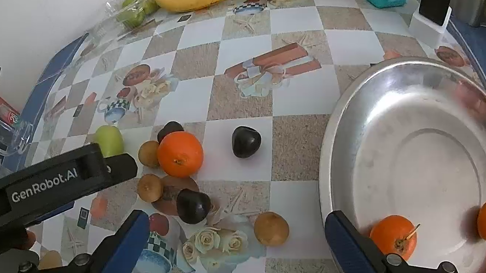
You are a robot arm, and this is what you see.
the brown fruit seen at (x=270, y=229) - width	2.5 centimeters.
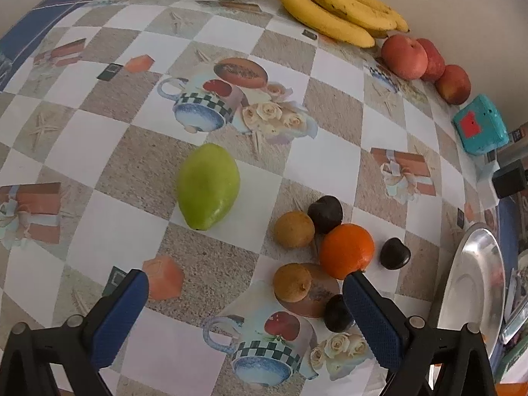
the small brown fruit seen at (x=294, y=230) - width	2.8 centimeters.
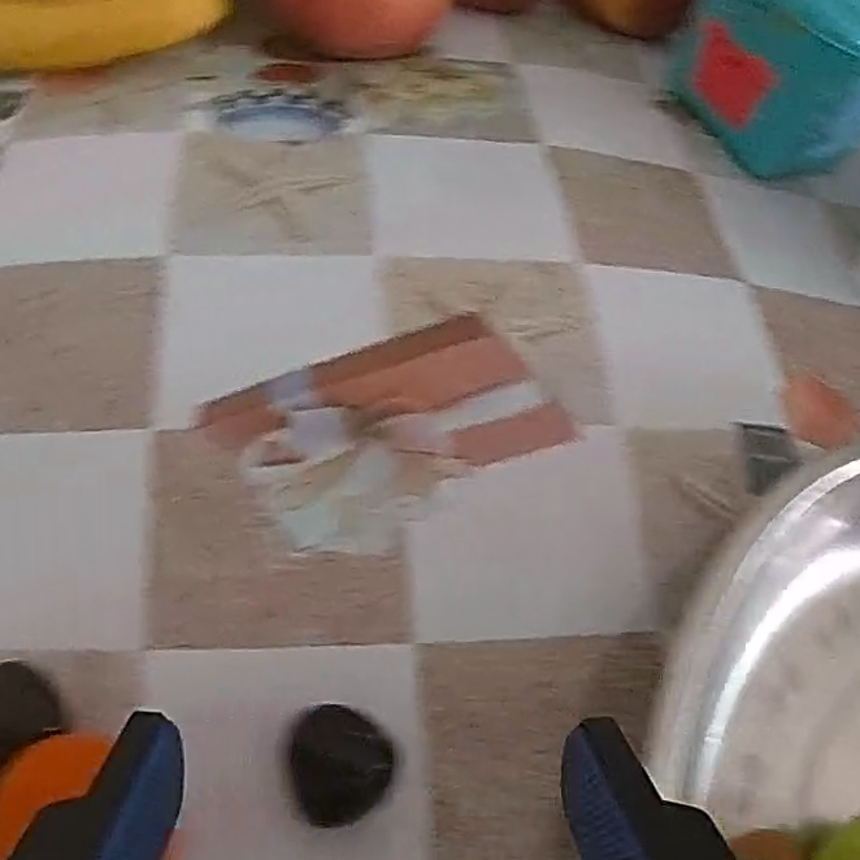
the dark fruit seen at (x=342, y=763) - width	2.5 centimeters.
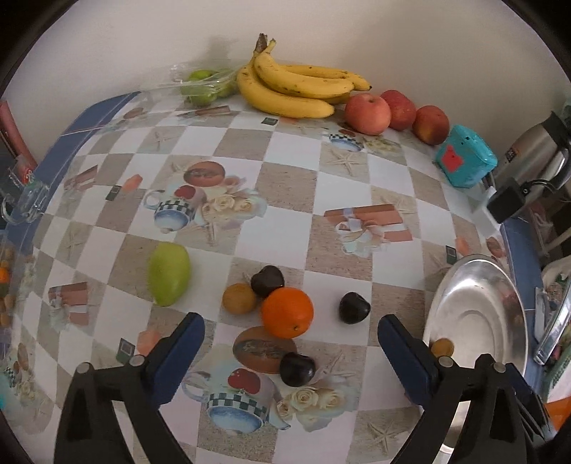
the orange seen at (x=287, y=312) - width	3.8 centimeters.
